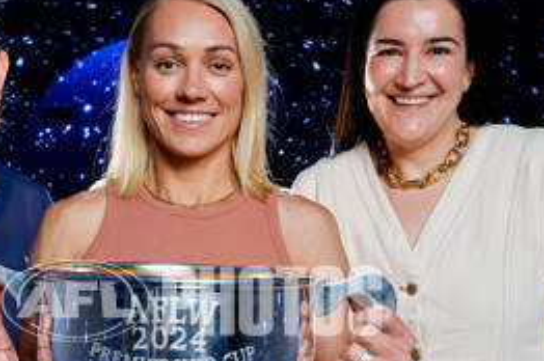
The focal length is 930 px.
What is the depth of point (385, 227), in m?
1.328
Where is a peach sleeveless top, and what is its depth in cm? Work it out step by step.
Position in the image: (189, 233)
Opposite edges: (96, 233), (281, 233)
Size in the image = 281 - 96 = 185 px
True size ~ 22.8 cm
Depth = focal length * true size / size in the image = 930 * 22.8 / 185 = 114.6 cm
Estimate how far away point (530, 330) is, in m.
1.308
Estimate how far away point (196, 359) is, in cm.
83.4
